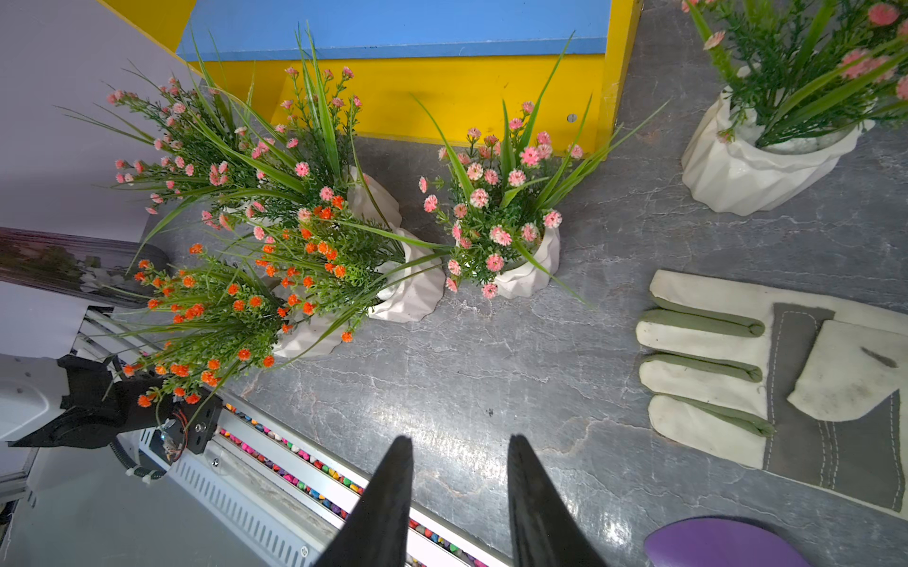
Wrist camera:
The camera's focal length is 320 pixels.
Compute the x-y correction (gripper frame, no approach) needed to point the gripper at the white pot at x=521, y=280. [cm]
Right: 5.3 cm, then down: 3.4 cm
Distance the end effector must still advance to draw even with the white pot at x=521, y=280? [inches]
6.9 in
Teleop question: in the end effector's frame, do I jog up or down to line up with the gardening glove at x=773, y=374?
Down
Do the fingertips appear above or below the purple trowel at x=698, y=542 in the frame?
Above
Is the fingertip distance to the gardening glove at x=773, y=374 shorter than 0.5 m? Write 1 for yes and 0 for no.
1
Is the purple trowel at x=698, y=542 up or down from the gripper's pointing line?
Down
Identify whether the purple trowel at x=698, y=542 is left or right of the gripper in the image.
Right
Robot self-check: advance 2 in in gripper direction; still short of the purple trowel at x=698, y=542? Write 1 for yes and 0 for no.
1
